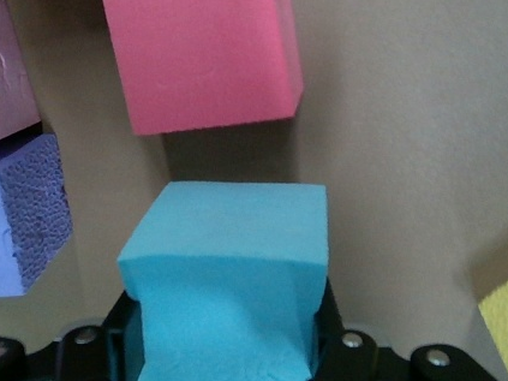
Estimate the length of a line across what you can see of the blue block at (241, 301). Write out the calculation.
Physical size ≈ 5.3 cm
Opposite edges: (138, 301), (320, 301)
Size in the image = 320 - 138 = 182 px
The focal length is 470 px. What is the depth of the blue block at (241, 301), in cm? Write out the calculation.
Distance = focal length · physical size / size in the image = 470 · 5.3 / 182 = 13.7 cm
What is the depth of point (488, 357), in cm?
23.9
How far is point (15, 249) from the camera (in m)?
0.195
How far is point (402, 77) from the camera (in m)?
0.206
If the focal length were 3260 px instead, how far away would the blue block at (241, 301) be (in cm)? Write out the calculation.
Distance = focal length · physical size / size in the image = 3260 · 5.3 / 182 = 94.9 cm
